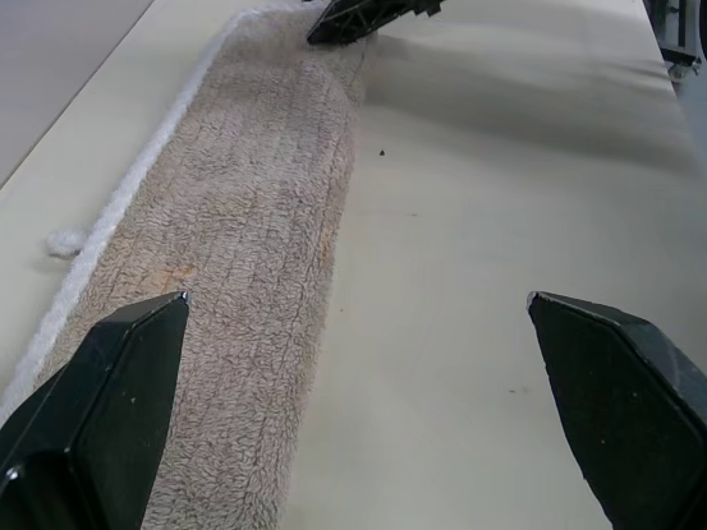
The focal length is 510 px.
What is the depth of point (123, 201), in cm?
23.6
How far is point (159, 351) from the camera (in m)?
0.085
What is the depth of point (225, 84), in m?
0.299
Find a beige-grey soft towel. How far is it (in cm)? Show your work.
Pixel: (230, 220)
Edges: (74, 265), (322, 320)
Apparent span = sqrt((322 - 74)**2 + (320 - 265)**2) = 254 px
Real span ~ 11.1 cm
Distance from the camera = focal length * real span / apparent span = 510 * 11.1 / 254 = 22.3 cm
